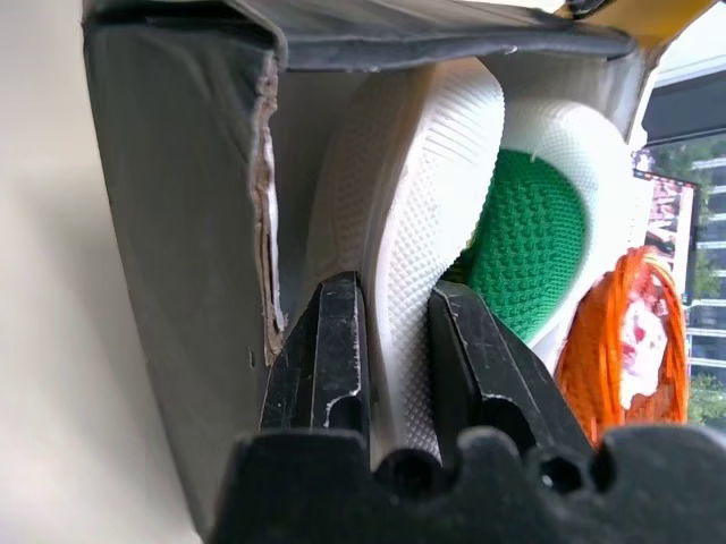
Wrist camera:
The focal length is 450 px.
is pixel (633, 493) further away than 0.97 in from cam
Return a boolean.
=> True
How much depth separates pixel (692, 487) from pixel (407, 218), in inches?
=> Pixel (407, 218) is farther by 1.3 in.
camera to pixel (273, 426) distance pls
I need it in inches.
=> Looks like 2.5 in.
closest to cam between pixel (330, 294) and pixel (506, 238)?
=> Pixel (330, 294) is in front.
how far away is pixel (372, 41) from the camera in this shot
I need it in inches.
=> 2.7 in or so.
